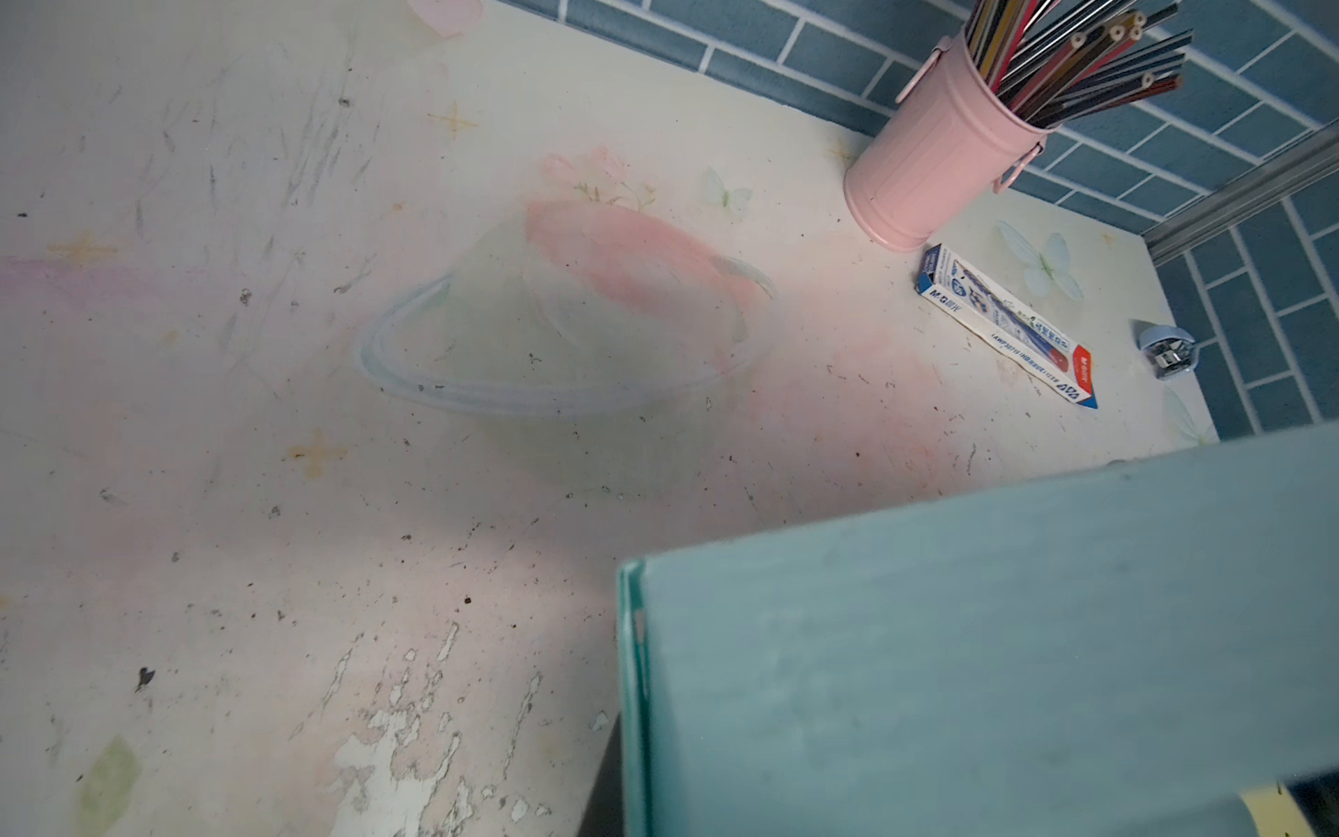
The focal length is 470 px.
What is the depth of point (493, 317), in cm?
27.7
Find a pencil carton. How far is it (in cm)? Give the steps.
Location: (955, 286)
Edge pixels: (922, 262), (1092, 386)
Apparent span = sqrt((1092 - 922)**2 + (386 - 262)**2) = 210 px
Real span ~ 19.3 cm
Distance from the camera = focal length * real span / apparent span = 470 * 19.3 / 210 = 43.2 cm
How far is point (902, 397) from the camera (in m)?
0.368
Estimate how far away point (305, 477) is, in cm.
22.4
